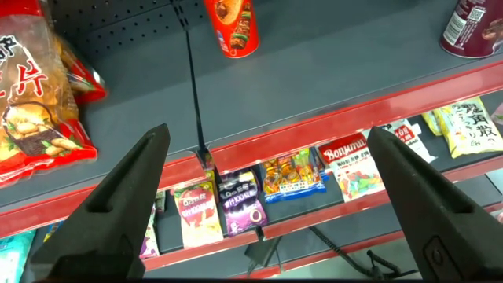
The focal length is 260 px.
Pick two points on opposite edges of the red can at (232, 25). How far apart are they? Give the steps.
True span ~ 6.3 cm
Edge pixels: (214, 30), (255, 21)
Span in the image = sqrt((255 - 214)**2 + (30 - 21)**2) = 42 px
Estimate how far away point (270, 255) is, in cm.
97.0
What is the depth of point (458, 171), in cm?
65.7
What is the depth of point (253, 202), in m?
0.687
